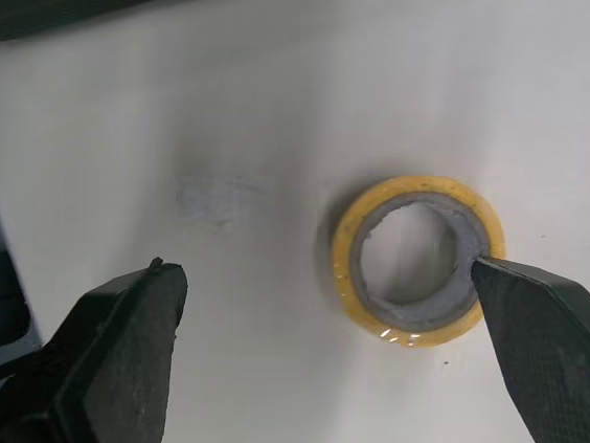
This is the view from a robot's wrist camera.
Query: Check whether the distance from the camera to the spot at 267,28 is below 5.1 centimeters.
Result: no
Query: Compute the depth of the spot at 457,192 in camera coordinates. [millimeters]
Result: 114 millimeters.
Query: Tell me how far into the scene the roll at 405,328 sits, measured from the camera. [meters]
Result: Depth: 0.120 meters.
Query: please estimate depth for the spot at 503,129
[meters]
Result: It's roughly 0.122 meters from the lens.
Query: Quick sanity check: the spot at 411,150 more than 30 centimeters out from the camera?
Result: no
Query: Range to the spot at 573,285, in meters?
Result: Maybe 0.070 meters.
